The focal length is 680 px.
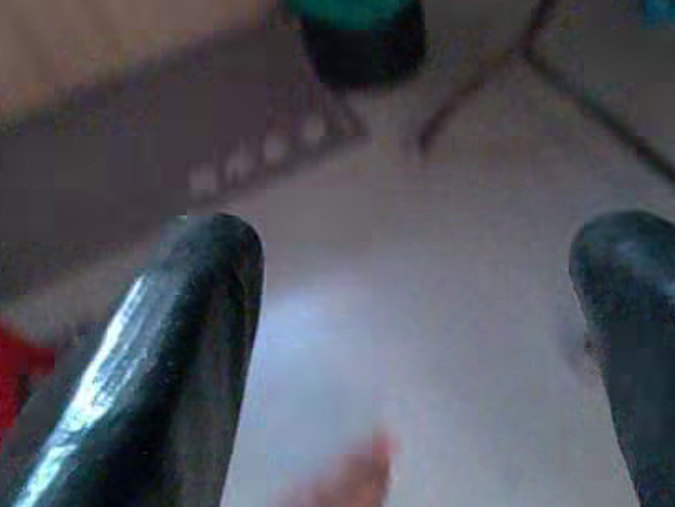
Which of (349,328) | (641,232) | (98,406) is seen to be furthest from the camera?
(349,328)

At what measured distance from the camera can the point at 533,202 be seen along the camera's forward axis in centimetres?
84.2

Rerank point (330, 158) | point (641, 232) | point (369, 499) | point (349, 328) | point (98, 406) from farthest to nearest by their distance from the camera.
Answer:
point (330, 158), point (349, 328), point (369, 499), point (641, 232), point (98, 406)

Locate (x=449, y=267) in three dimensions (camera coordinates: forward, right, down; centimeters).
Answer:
(82.4, 13.8, 1.7)

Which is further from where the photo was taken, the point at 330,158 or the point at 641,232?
the point at 330,158

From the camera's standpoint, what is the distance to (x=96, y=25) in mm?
1090

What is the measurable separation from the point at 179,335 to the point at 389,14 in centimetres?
92.2

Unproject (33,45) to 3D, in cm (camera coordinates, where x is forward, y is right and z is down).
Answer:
(107.4, -48.3, -33.2)

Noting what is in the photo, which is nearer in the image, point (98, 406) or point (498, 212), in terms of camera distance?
point (98, 406)

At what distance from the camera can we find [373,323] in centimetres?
81.2

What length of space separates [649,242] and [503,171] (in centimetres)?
82.5

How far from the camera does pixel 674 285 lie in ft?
0.24

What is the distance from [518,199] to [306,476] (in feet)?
1.39

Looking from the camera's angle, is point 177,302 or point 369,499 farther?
point 369,499

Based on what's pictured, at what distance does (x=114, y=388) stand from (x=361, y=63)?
0.96 metres

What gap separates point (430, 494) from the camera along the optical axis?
0.69 m

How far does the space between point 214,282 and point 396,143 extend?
35.39 inches

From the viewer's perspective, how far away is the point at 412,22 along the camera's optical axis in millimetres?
959

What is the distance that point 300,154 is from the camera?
3.162 feet

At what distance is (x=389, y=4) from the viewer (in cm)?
90.7

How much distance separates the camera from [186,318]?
0.230 feet

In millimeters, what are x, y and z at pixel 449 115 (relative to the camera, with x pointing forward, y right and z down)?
(953, 162, -200)

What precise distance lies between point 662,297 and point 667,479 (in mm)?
20
